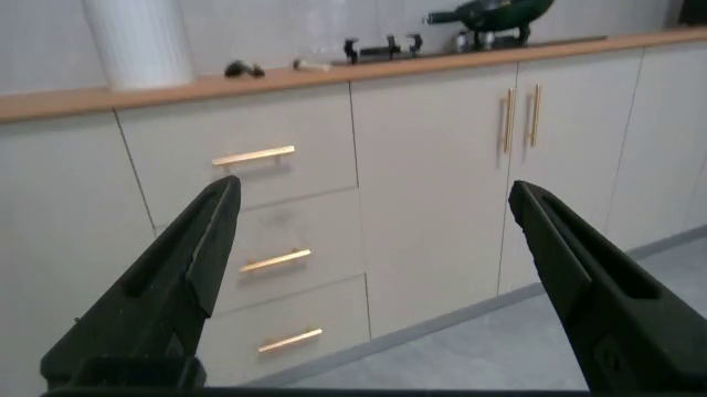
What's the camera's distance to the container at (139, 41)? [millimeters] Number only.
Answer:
550
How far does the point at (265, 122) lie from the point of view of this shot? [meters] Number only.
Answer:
0.642
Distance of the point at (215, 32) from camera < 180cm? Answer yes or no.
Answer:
Yes.
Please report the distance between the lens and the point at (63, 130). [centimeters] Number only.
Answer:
54.3
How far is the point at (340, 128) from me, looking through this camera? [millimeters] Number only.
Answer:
693
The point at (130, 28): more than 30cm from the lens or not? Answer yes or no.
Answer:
Yes.
